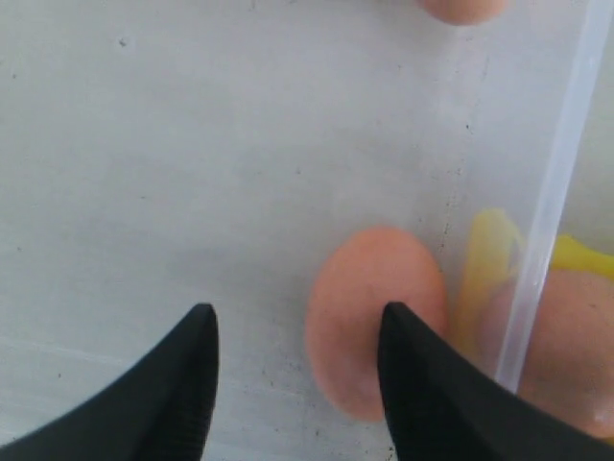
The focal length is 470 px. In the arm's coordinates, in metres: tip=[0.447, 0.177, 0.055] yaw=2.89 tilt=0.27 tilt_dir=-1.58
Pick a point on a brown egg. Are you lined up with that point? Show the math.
Brown egg: at (382, 266)
Where the gripper would land: (308, 305)
Error right in the picture ~ 0.021 m
Error up in the picture ~ 0.014 m
Picture right, in the arm's axes = (cos(yaw), sin(yaw)) = (cos(2.89), sin(2.89)) = (-0.969, 0.249)
Picture up, in the arm's axes = (-sin(yaw), cos(yaw)) = (-0.249, -0.969)
Move = error right * picture right + error up * picture up = 0.021 * (-0.969, 0.249) + 0.014 * (-0.249, -0.969) = (-0.024, -0.008) m
Goal = tip + move = (0.447, 0.177) + (-0.024, -0.008) = (0.423, 0.169) m
Length of the move = sqrt((-0.024)**2 + (-0.008)**2) = 0.025 m
Lined up (within 0.02 m)? 0.025 >= 0.02, so no
